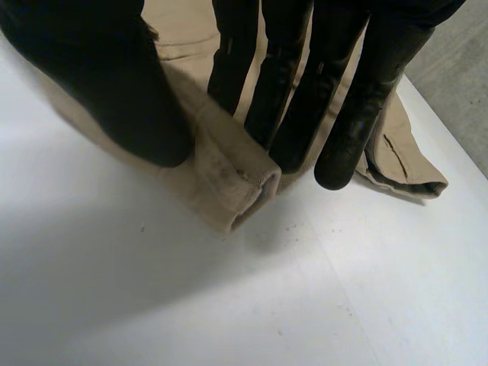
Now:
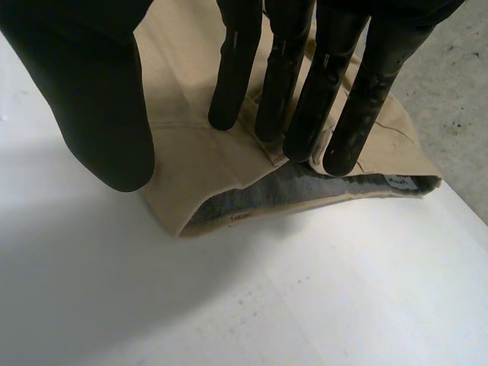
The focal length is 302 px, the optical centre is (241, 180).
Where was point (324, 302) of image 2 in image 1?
[350, 249]
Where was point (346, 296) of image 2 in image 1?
[370, 251]
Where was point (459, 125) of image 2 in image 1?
out of view
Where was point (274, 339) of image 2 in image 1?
[308, 259]
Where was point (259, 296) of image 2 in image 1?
[301, 229]
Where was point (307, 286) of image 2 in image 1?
[339, 234]
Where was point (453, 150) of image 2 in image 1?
out of view
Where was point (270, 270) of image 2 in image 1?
[311, 216]
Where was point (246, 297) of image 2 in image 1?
[292, 227]
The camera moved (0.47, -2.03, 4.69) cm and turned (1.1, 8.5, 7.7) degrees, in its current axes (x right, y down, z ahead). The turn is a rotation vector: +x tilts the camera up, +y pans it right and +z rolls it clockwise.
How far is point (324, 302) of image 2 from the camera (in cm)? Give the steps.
Match in image 1: (350, 249)
Lens distortion: small
With the camera's turn undone = (350, 249) rotated by (-1.1, -8.5, -7.7) degrees = (310, 240)
Parallax in y = 240 − 302 = -62 px
Pixels from centre = 240 − 180 = 60 px
Depth = (focal length × move down − pixels from centre × move ahead) / parallax = (302 × (-2.03) − 60 × 4.69) / (-62) = (-613.06 − 281.4) / (-62) = -894.46 / (-62) = 14.4 cm
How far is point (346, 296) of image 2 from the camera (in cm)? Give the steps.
Match in image 1: (370, 251)
Lens distortion: small
With the camera's turn undone = (370, 251) rotated by (-1.1, -8.5, -7.7) degrees = (328, 239)
Parallax in y = 239 − 296 = -57 px
Pixels from centre = 239 − 180 = 59 px
Depth = (focal length × move down − pixels from centre × move ahead) / parallax = (302 × (-2.03) − 59 × 4.69) / (-57) = (-613.06 − 276.71) / (-57) = -889.77 / (-57) = 15.6 cm
